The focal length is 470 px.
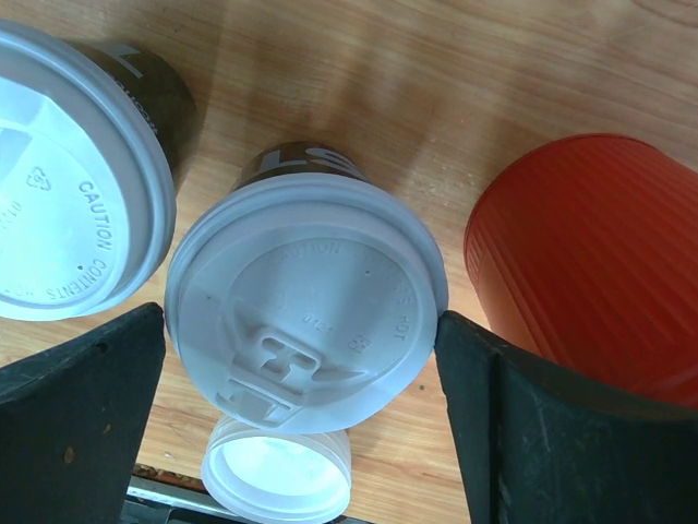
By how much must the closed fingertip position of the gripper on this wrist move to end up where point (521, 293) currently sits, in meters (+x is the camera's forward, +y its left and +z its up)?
(0.023, -0.078, 0.006)

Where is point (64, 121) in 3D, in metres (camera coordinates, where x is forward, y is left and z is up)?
(0.107, 0.068, 0.034)

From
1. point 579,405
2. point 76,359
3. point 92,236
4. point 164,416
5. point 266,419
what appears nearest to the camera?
point 579,405

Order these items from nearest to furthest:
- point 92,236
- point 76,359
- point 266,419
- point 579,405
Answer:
point 579,405 < point 76,359 < point 92,236 < point 266,419

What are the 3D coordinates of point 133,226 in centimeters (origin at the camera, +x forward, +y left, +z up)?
(12.3, 5.9, 1.0)

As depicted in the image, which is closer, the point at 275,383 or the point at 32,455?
the point at 32,455

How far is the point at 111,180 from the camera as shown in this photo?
0.379ft

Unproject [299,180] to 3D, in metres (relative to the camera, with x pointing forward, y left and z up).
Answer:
(0.126, 0.014, 0.022)

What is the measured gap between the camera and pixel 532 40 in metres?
0.20

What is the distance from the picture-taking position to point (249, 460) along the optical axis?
28.6 cm

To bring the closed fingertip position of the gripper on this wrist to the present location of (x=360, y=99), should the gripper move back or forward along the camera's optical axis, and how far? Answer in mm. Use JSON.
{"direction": "forward", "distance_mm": 58}

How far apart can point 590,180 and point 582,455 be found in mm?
143

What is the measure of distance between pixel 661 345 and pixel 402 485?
27.6 cm

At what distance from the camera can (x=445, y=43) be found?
196mm

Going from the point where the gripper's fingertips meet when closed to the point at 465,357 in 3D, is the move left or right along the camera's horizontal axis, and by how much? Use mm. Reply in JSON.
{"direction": "right", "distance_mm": 45}

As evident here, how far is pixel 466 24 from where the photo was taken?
0.19 metres

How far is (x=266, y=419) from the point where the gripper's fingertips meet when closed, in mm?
35

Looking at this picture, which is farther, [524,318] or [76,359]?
[524,318]

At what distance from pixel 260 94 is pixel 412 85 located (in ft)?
0.22

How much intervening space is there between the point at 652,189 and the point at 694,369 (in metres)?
0.08

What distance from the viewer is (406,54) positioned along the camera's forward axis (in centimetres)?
19.8

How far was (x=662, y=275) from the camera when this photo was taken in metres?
0.13

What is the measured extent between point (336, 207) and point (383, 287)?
2.5cm

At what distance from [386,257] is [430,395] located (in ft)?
0.66

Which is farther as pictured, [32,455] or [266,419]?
[266,419]

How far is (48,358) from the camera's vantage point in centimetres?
9.5

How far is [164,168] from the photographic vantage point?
0.13 metres
